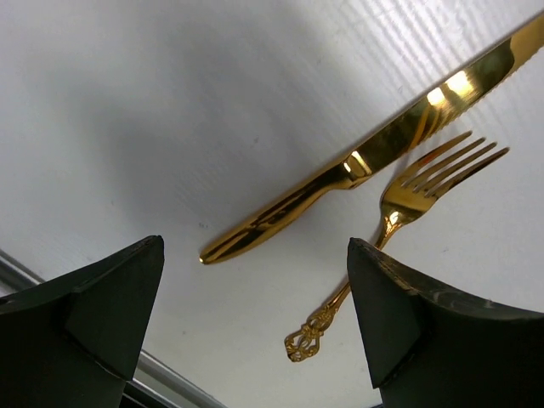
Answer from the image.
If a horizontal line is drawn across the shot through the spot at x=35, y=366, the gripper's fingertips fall above it.
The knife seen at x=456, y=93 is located 11.5 centimeters from the end effector's fingertips.
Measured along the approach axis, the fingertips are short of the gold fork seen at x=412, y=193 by 3.7 centimeters.
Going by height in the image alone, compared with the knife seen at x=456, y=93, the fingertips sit lower.
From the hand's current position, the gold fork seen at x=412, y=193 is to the right.
